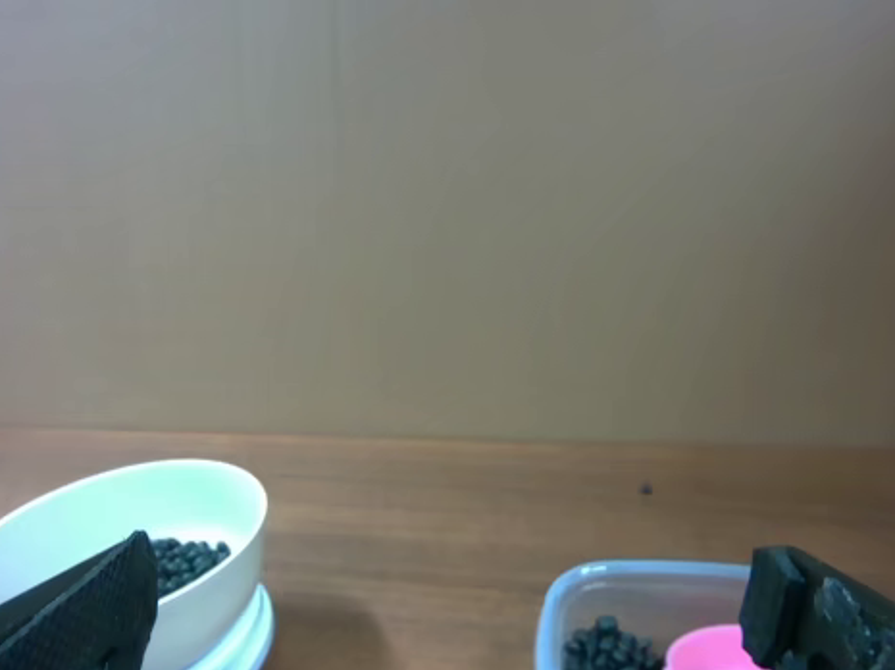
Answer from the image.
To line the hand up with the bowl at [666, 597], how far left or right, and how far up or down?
4.5 inches right and 7.9 inches down
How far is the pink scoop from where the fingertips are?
11.2 inches
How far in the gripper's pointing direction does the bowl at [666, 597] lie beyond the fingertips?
7.3 inches
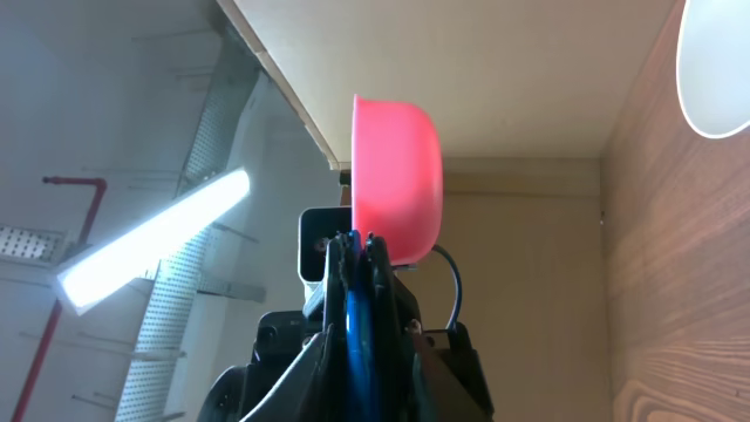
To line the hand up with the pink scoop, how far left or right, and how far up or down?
0.3 inches right and 1.3 inches up
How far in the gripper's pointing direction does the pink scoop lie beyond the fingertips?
2.1 inches
